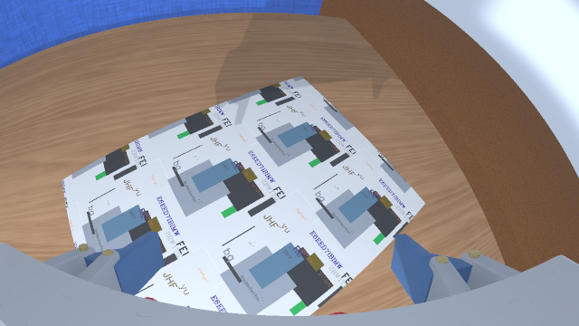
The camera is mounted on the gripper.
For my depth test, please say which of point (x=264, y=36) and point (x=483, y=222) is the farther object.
point (x=264, y=36)
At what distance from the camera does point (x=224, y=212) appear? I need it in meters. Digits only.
0.186
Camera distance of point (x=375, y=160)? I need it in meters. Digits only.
0.242
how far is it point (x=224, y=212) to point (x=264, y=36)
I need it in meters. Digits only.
0.281
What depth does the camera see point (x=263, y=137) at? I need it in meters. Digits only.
0.233
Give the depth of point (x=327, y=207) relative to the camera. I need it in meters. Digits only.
0.203
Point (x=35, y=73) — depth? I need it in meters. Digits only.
0.233
